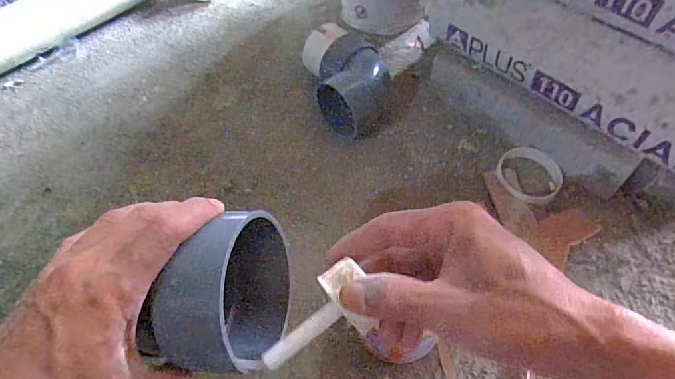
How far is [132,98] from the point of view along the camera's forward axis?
81.0cm

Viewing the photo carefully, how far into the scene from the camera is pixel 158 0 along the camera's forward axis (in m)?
1.008

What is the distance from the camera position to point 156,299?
0.249 metres

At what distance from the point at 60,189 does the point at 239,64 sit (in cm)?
37.5

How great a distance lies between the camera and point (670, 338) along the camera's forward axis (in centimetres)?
20.1

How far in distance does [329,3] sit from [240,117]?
0.375 meters

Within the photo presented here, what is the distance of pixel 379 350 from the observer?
53.0 cm

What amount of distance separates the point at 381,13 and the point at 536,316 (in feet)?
2.567

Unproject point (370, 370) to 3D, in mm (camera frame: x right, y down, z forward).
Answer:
(38, 207, 525)

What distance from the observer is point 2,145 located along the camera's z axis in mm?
759

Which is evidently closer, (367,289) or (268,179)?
(367,289)

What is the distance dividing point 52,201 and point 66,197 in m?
0.020

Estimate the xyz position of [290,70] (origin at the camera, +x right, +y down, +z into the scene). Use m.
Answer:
(-0.087, -0.220, 0.851)

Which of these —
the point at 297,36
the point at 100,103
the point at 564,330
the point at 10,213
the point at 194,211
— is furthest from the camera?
the point at 297,36

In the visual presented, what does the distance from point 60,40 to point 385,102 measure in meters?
0.669

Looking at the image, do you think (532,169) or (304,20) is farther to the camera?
(304,20)

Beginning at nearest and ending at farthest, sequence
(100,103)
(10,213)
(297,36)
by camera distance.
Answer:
(10,213) → (100,103) → (297,36)

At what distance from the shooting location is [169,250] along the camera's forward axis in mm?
244

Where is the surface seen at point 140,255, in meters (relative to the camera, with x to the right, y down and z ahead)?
(-0.101, 0.034, 0.236)

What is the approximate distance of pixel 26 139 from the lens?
76.5 cm

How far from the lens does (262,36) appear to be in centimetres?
93.4

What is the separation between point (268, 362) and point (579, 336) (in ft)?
0.517

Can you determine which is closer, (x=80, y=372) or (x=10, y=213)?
(x=80, y=372)
